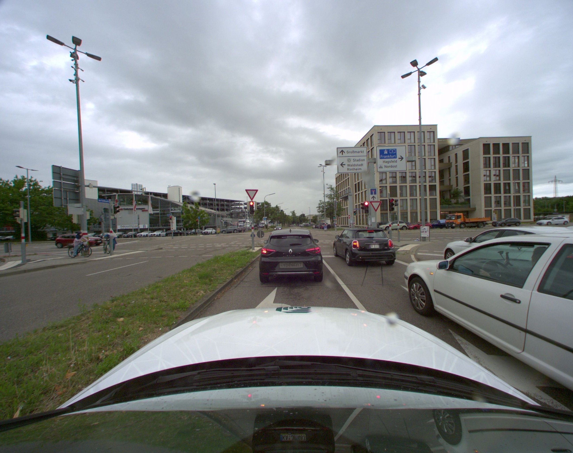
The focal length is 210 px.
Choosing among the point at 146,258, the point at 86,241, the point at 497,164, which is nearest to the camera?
the point at 146,258

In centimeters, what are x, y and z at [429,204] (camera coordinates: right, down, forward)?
(3656, -536, 5650)

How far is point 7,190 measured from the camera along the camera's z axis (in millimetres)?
38172

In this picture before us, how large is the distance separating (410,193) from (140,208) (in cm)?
7395

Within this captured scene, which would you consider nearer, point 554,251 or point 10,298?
point 554,251

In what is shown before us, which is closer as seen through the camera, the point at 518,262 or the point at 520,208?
the point at 518,262

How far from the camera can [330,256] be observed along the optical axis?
1046cm

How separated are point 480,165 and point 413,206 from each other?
21.6 metres

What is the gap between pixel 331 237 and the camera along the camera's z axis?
24757 millimetres

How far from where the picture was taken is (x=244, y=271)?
283 inches

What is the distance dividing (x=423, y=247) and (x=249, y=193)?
11372 millimetres

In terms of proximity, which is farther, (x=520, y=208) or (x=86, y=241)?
(x=520, y=208)

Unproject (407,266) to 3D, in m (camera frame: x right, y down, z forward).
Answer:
(2.26, 0.79, 4.14)

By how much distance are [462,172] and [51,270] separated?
83.5 m

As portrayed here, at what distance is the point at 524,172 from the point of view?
190 ft

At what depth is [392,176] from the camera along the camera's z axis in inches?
2222

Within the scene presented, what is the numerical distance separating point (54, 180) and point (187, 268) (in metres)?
14.9

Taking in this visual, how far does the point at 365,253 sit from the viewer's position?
24.8 ft

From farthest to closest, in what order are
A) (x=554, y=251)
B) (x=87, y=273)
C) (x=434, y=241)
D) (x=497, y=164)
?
(x=497, y=164)
(x=434, y=241)
(x=87, y=273)
(x=554, y=251)

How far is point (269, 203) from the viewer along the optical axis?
2216 inches

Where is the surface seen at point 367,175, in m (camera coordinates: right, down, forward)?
(5.31, -3.40, 14.88)

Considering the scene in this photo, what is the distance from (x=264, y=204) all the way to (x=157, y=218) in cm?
4132

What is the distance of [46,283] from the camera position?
649 cm
